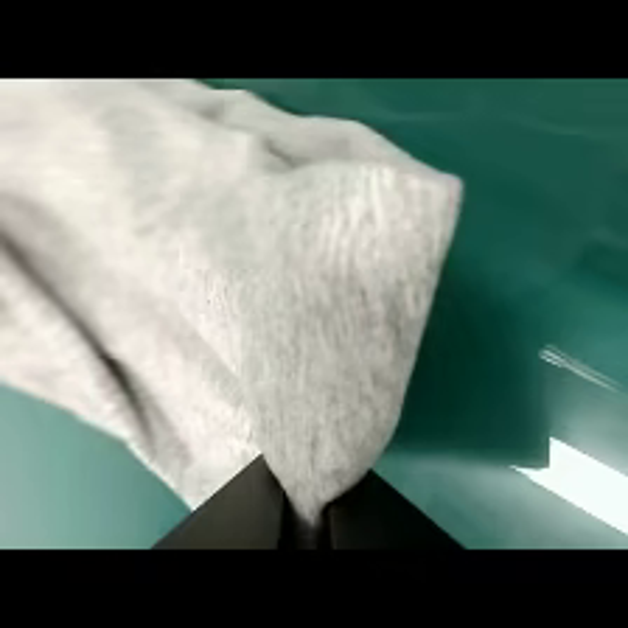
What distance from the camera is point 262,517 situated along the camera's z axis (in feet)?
0.390

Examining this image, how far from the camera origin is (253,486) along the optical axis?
13.1cm
